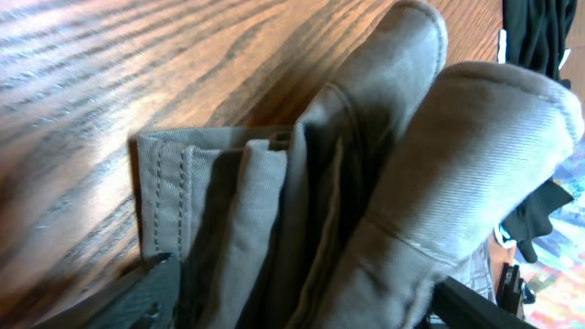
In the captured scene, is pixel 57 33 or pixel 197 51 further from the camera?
pixel 197 51

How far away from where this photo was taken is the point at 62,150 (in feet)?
0.245

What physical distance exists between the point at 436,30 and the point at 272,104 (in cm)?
6.4

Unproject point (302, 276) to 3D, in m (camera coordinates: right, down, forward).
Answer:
(0.003, 0.034, 0.091)

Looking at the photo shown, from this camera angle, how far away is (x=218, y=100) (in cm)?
10.5

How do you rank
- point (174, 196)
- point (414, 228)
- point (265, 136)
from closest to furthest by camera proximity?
1. point (414, 228)
2. point (174, 196)
3. point (265, 136)

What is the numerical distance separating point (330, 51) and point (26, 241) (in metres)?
0.134

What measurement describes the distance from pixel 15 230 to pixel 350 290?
8.0cm

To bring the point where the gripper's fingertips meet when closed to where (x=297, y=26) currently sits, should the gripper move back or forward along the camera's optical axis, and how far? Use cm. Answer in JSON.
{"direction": "forward", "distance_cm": 3.4}

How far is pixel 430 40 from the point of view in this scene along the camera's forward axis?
87 mm

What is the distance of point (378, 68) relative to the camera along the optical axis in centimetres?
8.6

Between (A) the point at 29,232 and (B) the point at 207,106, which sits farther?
(B) the point at 207,106

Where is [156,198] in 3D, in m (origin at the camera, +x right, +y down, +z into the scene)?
(-0.039, 0.010, 0.085)

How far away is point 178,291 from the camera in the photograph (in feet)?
0.315

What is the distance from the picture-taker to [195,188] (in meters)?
0.087

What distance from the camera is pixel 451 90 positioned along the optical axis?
62mm

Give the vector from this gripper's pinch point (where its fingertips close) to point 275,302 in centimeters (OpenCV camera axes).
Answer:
(-0.4, 0.8, -0.5)

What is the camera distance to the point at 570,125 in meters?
0.056

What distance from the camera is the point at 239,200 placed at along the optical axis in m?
0.083

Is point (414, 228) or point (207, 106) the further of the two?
point (207, 106)

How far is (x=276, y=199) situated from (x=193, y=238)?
0.028 metres

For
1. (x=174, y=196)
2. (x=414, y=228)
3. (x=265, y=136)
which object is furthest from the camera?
(x=265, y=136)

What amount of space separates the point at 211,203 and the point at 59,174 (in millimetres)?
39

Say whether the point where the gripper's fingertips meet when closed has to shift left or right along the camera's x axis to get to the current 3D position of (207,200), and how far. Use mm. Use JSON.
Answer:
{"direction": "left", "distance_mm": 25}

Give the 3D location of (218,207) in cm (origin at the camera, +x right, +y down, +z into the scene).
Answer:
(-2.3, 1.3, 9.1)

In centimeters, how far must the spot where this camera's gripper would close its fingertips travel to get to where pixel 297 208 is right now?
2.2

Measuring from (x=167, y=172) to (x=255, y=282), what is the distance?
41 millimetres
